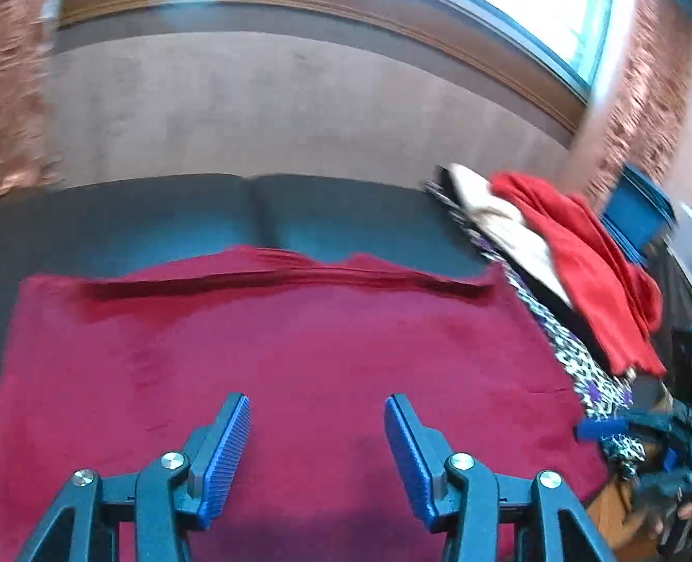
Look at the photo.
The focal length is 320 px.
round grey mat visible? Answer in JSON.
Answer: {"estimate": false}
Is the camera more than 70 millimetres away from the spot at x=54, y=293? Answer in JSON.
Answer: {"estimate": true}
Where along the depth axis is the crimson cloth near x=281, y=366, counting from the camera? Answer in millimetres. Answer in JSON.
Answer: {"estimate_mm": 177}
